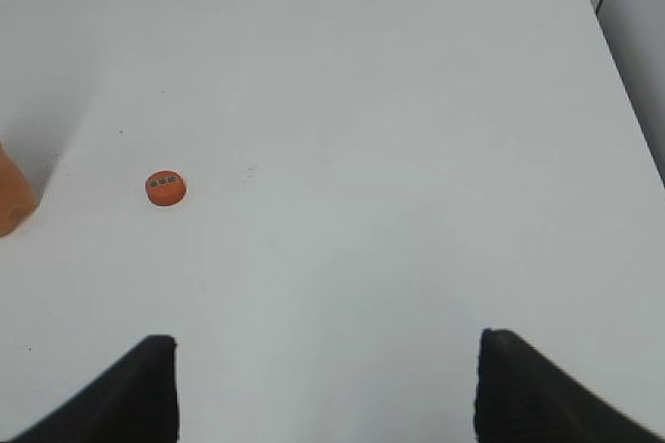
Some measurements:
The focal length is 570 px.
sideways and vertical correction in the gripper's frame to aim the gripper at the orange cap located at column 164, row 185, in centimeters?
left by 12.4, down by 6.3
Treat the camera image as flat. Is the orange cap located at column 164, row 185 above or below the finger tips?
above
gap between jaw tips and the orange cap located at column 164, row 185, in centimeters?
36.7
